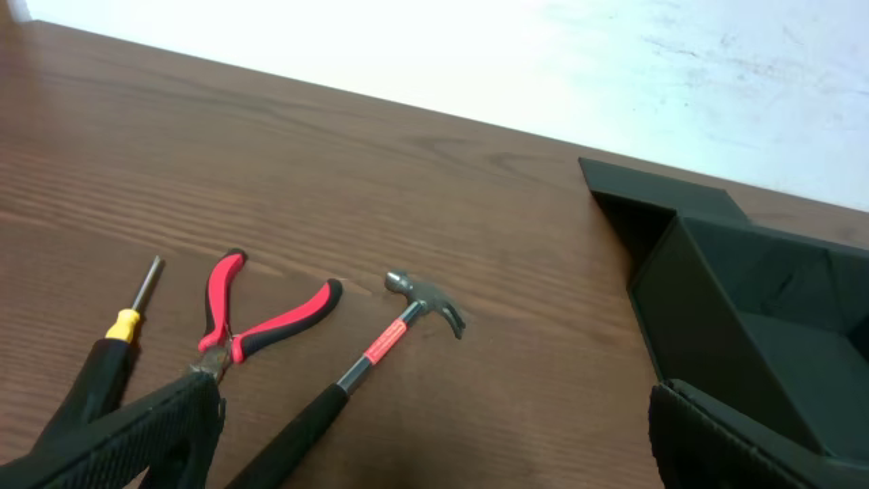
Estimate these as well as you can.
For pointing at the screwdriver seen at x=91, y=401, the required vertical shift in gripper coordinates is down.
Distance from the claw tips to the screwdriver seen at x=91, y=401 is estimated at 19 cm.
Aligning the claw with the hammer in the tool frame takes 8 cm to the left and 11 cm down.
